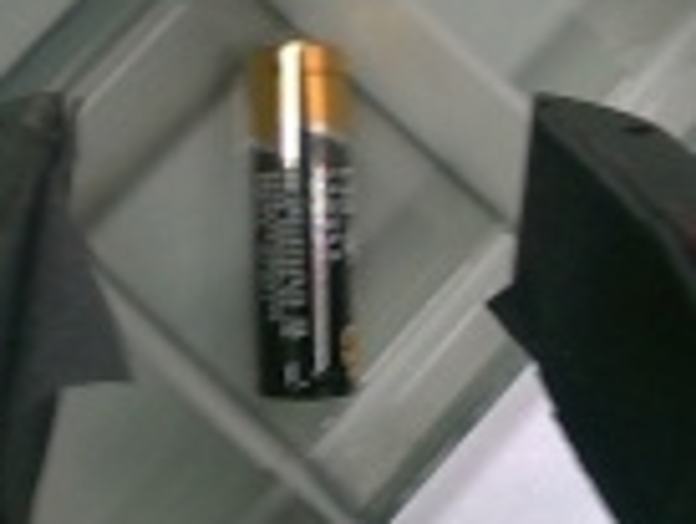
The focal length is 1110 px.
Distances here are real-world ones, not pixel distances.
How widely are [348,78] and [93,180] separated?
0.041 m

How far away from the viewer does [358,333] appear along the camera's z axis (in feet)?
0.543

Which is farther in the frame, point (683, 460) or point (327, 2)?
point (327, 2)

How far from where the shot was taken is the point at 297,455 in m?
0.163

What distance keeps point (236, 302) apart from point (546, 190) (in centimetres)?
7.3

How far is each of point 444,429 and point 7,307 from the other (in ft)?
0.215

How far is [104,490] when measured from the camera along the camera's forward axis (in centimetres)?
15.9

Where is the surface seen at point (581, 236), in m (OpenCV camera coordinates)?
(0.018, -0.002, 0.093)

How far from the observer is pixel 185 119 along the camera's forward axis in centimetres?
16.1

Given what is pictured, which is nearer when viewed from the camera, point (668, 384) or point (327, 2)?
point (668, 384)

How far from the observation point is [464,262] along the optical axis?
0.169 metres

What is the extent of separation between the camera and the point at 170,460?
0.526ft

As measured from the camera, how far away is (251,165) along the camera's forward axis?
16.3cm

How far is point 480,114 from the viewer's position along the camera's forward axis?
0.139 m

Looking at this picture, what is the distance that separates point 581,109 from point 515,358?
3.8 centimetres

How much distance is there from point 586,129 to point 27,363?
50 millimetres

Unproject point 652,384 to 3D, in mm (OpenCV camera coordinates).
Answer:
(21, 8, 84)

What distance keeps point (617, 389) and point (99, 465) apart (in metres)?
0.091

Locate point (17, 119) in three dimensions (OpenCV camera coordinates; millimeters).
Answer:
(-30, -13, 95)

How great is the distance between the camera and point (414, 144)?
0.167 m
